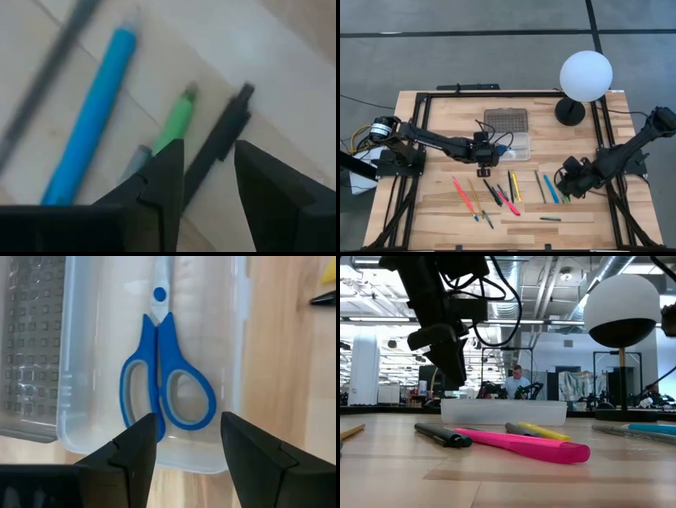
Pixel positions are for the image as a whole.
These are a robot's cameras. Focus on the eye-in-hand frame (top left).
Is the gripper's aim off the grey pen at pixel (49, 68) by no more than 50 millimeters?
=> nope
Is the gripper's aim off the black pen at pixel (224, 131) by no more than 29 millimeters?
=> yep
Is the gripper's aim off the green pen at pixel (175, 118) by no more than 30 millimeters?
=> yep
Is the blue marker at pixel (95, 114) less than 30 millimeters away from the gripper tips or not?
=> nope
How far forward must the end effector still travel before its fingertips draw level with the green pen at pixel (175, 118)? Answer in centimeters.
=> I'd say 4.0 centimeters.
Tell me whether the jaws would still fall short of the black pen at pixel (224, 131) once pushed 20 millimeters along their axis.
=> yep
